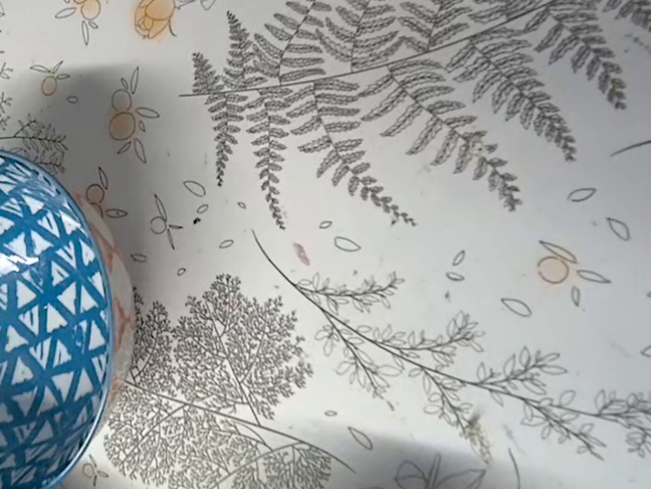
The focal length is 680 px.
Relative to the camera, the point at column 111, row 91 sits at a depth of 0.267 m.
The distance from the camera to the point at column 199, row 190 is 0.260 m.
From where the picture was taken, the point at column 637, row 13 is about 0.226 m away.
